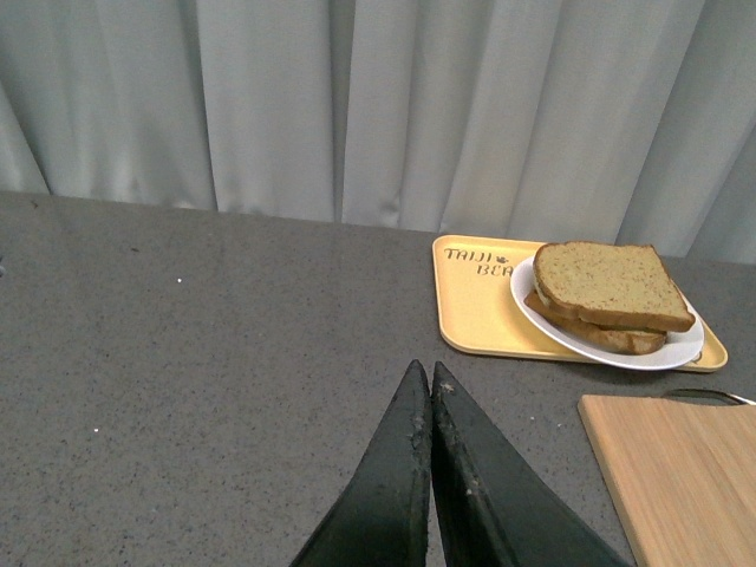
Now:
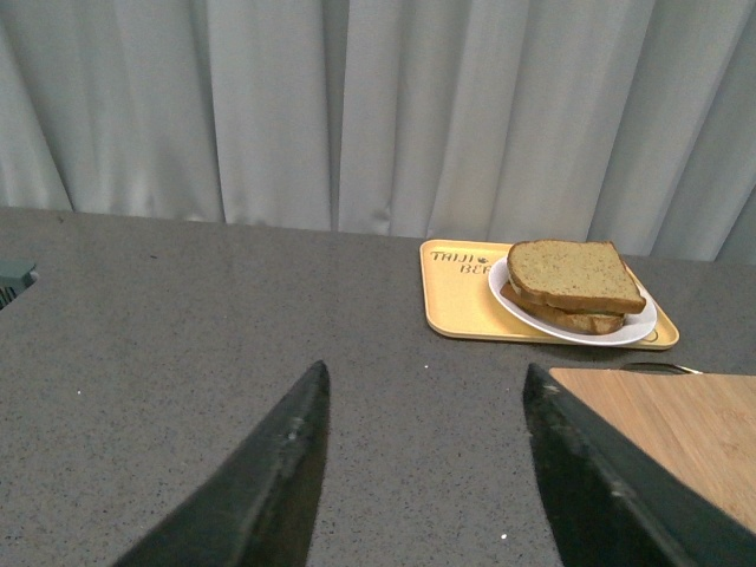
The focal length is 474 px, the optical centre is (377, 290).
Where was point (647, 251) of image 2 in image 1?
[685, 251]
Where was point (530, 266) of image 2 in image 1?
[561, 273]
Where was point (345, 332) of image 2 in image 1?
[347, 344]
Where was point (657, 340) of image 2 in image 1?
[701, 361]
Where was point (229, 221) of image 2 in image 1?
[222, 209]
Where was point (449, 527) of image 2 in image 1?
out of view
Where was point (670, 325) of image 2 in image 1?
[718, 345]
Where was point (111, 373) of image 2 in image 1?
[77, 392]
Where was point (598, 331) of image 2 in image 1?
[636, 350]
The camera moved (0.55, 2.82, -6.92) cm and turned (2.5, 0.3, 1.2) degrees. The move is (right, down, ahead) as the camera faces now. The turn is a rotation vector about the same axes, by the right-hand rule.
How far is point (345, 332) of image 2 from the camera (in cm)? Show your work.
Match in image 1: (347, 344)
Lens distortion: small
Corrected for the turn = (347, 344) rotated by (-2.5, -0.3, -1.2) degrees = (346, 366)
Parallax in y = 366 − 332 = 34 px
Pixels from centre = 366 − 290 = 76 px
Depth = (focal length × move down − pixels from centre × move ahead) / parallax = (474 × 2.82 − 76 × (-6.92)) / 34 = (1336.68 − (-525.92)) / 34 = 1862.6 / 34 = 54.8 cm
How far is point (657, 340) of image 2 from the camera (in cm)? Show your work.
Match in image 1: (701, 361)
Lens distortion: small
Corrected for the turn = (701, 361) rotated by (-2.5, -0.3, -1.2) degrees = (701, 375)
Parallax in x = 701 − 657 = 44 px
Pixels from centre = 701 − 377 = 324 px
Depth = (focal length × move right − pixels from centre × move ahead) / parallax = (474 × 0.55 − 324 × (-6.92)) / 44 = (260.7 − (-2242.08)) / 44 = 2502.78 / 44 = 56.9 cm
